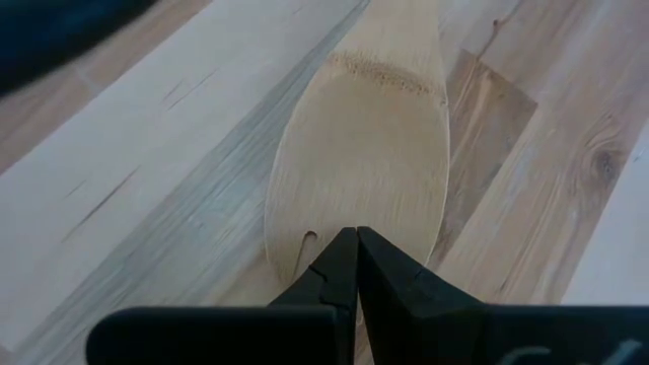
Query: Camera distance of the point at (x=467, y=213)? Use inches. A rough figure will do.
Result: ~4 inches
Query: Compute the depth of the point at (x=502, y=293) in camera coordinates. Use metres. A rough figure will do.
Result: ~0.10 metres
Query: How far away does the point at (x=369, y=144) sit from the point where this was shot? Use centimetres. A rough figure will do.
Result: ~11 centimetres
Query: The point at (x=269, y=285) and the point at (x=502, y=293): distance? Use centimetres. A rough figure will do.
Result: ~7 centimetres
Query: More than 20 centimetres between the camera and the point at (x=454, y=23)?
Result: no
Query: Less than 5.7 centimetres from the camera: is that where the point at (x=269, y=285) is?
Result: no
